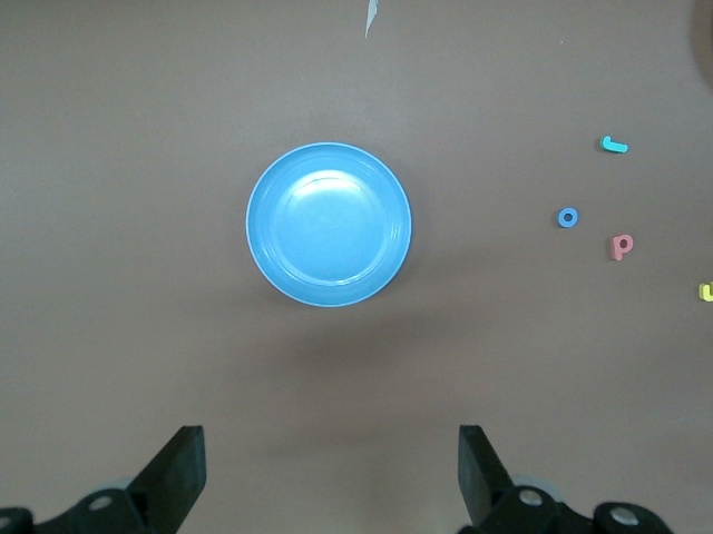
What is the depth value of the point at (539, 320)? Around 57.1 centimetres.
I'm wondering how far the blue plate at (329, 225) is from the point at (377, 385). If it isn't there, say None. approx 22.4 centimetres
